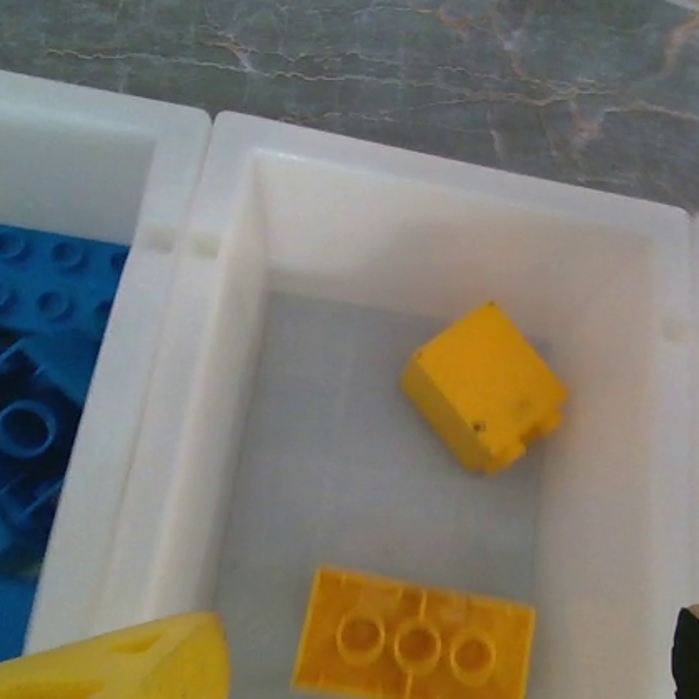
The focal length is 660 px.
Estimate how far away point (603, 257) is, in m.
0.177
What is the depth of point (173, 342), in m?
0.137
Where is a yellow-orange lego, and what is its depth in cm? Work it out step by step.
Pixel: (390, 641)
Endpoints: (305, 626), (528, 668)
Span in the image = √((528 − 305)² + (668 − 626)²) = 227 px
True span ≈ 6.3 cm
Distance from the camera = focal length × true span / span in the image = 660 × 6.3 / 227 = 18.3 cm
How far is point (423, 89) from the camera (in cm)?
26.0
